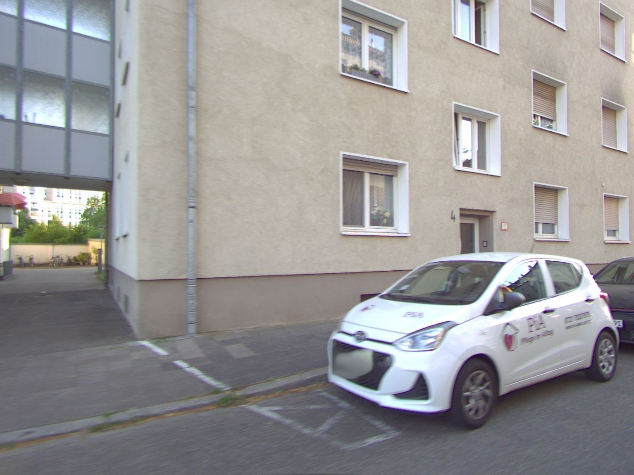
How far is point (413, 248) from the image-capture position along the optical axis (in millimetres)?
8636

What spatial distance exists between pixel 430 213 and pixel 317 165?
3101mm

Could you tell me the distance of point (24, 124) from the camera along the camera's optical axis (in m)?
10.6

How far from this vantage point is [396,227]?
8776 millimetres

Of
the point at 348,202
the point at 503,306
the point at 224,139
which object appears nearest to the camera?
the point at 503,306

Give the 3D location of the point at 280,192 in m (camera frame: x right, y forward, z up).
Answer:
(-0.66, 7.02, 0.78)

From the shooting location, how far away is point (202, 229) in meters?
6.32

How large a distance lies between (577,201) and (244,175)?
10.9m

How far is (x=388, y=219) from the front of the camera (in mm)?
9010

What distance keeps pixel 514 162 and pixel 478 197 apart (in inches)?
72.4

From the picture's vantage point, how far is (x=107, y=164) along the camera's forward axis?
11.7 meters

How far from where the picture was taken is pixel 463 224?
33.8 ft

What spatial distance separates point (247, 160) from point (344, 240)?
2410mm

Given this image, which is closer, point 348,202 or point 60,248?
point 348,202

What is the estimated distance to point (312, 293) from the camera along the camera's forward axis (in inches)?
290

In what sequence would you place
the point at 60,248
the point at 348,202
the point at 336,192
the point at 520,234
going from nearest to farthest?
the point at 336,192, the point at 348,202, the point at 520,234, the point at 60,248

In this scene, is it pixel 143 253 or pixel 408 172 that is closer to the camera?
pixel 143 253

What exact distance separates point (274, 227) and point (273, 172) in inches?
36.5

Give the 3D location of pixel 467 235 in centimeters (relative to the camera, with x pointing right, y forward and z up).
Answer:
(411, 1060, 4)

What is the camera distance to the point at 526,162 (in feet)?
35.6

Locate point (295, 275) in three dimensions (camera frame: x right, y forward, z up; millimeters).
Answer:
(-396, 7164, -672)

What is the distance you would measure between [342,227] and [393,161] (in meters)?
2.22

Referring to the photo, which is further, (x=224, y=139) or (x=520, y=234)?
(x=520, y=234)
